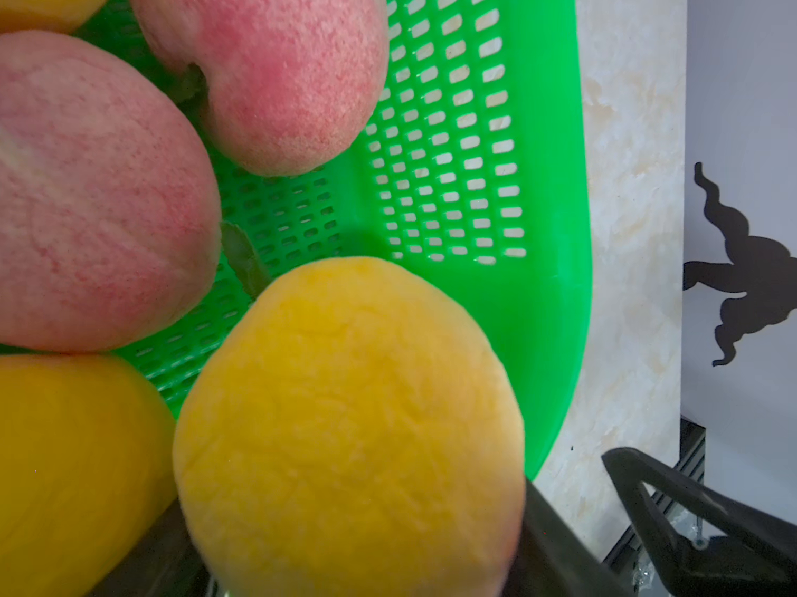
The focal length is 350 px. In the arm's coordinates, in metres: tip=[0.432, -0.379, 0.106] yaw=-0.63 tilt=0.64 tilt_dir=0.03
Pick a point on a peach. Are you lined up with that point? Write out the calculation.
Peach: at (30, 198)
Spot straight below the gripper: (264, 370)
Offset right in the picture ≈ -0.063 m
Offset up in the picture ≈ 0.066 m
Picture right, in the arm's axes = (cos(yaw), sin(yaw)) = (cos(-0.63), sin(-0.63)) = (0.808, -0.589)
Picture up, in the arm's axes = (-sin(yaw), cos(yaw)) = (0.589, 0.808)
Move = offset right × picture right + offset up × picture up = -0.063 × (0.808, -0.589) + 0.066 × (0.589, 0.808) = (-0.012, 0.090) m
Goal = tip + move = (0.432, -0.379) + (-0.012, 0.090) = (0.420, -0.289) m
Length of the move = √((-0.012)² + 0.090²) = 0.091 m
Lined up (within 0.02 m)? 0.091 ≥ 0.02, so no
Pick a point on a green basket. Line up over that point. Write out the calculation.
Green basket: at (456, 191)
Spot straight below the gripper: (264, 370)
Offset right in the picture ≈ 0.068 m
Offset up in the picture ≈ 0.074 m
Picture right, in the arm's axes = (cos(yaw), sin(yaw)) = (cos(-0.63), sin(-0.63)) = (0.808, -0.589)
Picture up, in the arm's axes = (-sin(yaw), cos(yaw)) = (0.589, 0.808)
Move = offset right × picture right + offset up × picture up = 0.068 × (0.808, -0.589) + 0.074 × (0.589, 0.808) = (0.099, 0.020) m
Goal = tip + move = (0.432, -0.379) + (0.099, 0.020) = (0.531, -0.359) m
Length of the move = √(0.099² + 0.020²) = 0.101 m
Lined up before the move (within 0.02 m)? 0.101 ≥ 0.02, so no
